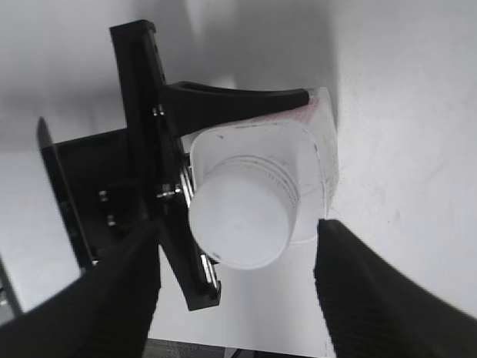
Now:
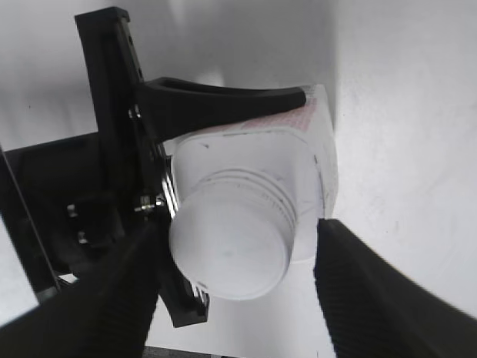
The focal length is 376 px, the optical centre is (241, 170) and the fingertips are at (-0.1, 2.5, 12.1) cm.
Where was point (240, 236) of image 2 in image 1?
[249, 209]
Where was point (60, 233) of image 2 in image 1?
[91, 216]
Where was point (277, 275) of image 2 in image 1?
[281, 244]
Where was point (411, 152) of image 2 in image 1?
[408, 145]
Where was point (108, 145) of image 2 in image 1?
[135, 139]
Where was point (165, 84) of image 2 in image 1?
[184, 86]
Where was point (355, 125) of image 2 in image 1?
[356, 120]
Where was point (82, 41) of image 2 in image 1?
[115, 49]
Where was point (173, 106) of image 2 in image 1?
[192, 104]
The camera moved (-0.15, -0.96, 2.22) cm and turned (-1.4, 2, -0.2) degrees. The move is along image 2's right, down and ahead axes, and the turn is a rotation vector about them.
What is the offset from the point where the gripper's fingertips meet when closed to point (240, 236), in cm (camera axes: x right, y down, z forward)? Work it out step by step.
Same point in image 1: (249, 209)
Lens distortion: small
Corrected for the turn = (249, 209) rotated by (1.4, -2, 0.2) degrees = (236, 200)
Parallax in y = 200 - 236 = -36 px
Pixels from centre = 200 - 170 = 30 px
Depth = (focal length * move down - pixels from centre * move ahead) / parallax = (376 * (-0.96) - 30 * 2.22) / (-36) = (-360.96 - 66.6) / (-36) = -427.56 / (-36) = 11.9 cm
Right of the camera = (x - centre x) * depth / focal length = (240 - 241) * 11.9 / 376 = 0.0 cm
Down from the camera = (y - centre y) * depth / focal length = (236 - 170) * 11.9 / 376 = 2.1 cm
From the fingertips = (right, down, depth) - fingertips = (0.0, 2.1, 11.9) - (-0.1, 2.5, 12.1) = (0.1, -0.4, -0.2) cm
Between the fingers? yes
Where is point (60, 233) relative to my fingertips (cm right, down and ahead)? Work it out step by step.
Same point in image 1: (91, 216)
Lens distortion: small
Corrected for the turn = (91, 216) rotated by (1.4, -2, 0.2) degrees = (76, 207)
Parallax in y = 207 - 233 = -26 px
Pixels from centre = 207 - 170 = 37 px
Depth = (focal length * move down - pixels from centre * move ahead) / parallax = (376 * (-0.96) - 37 * 2.22) / (-26) = (-360.96 - 82.14) / (-26) = -443.1 / (-26) = 17.0 cm
Right of the camera = (x - centre x) * depth / focal length = (60 - 241) * 17.0 / 376 = -8.2 cm
Down from the camera = (y - centre y) * depth / focal length = (233 - 170) * 17.0 / 376 = 2.8 cm
From the fingertips = (right, down, depth) - fingertips = (-8.2, 2.8, 17.0) - (-0.1, 2.5, 12.1) = (-8.1, 0.3, 4.9) cm
Between the fingers? no
